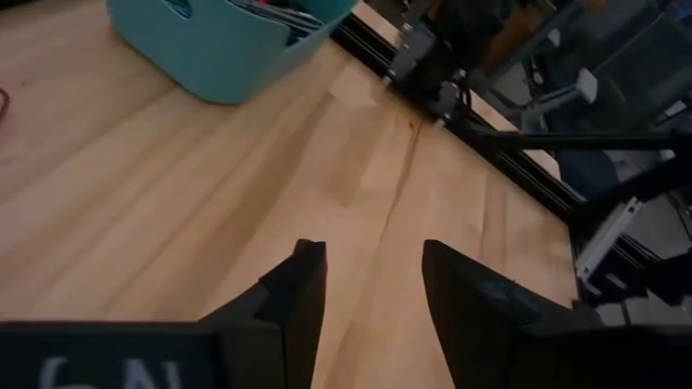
What is the fingertip distance to the teal bin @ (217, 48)? No need to be exact. Approximately 10 inches.
